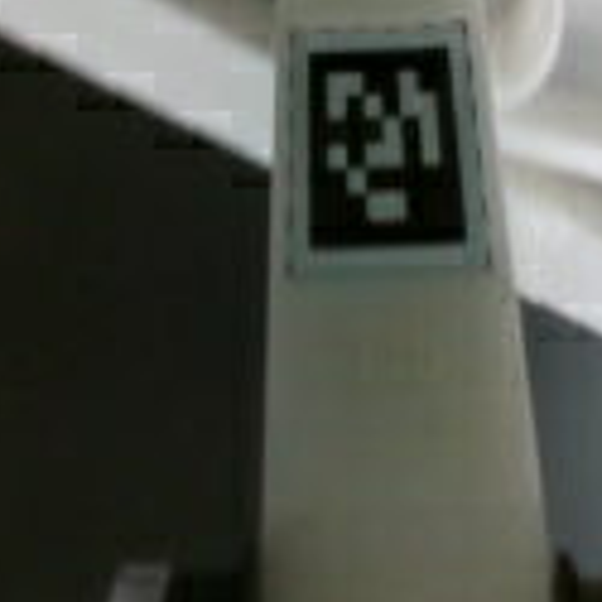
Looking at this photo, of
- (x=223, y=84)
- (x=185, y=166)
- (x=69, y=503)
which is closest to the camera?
(x=223, y=84)

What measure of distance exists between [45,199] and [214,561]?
115 mm

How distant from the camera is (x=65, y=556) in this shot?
33.5 cm

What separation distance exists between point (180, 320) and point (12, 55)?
8.0cm

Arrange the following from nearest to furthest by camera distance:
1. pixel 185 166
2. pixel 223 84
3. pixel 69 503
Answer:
pixel 223 84 < pixel 185 166 < pixel 69 503

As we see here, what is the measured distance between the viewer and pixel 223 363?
0.304 meters

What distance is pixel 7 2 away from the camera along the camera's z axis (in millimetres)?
224

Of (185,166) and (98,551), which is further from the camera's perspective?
(98,551)

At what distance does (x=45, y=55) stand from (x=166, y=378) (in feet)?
0.276

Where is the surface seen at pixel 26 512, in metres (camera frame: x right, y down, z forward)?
(-0.112, 0.049, 0.327)

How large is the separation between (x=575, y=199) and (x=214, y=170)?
0.128 meters

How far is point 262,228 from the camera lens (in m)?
0.285

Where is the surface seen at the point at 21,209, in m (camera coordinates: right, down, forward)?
(-0.100, -0.019, 0.281)

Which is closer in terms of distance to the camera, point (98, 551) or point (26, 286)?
point (26, 286)

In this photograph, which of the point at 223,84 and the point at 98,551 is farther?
the point at 98,551

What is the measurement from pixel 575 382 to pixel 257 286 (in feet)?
0.436

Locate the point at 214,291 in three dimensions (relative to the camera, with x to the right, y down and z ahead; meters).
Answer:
(-0.033, -0.002, 0.293)

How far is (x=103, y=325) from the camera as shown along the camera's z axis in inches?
11.71

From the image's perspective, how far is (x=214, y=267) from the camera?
0.289 metres

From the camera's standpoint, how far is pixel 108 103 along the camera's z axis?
0.268m

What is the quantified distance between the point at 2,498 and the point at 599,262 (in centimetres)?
24.0

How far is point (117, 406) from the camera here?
1.016 feet

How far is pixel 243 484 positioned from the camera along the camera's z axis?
0.324 metres
